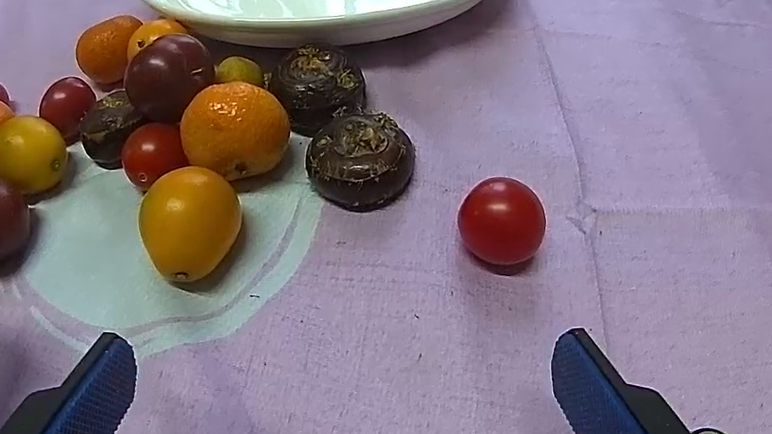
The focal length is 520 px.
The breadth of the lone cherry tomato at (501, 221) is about 3cm.
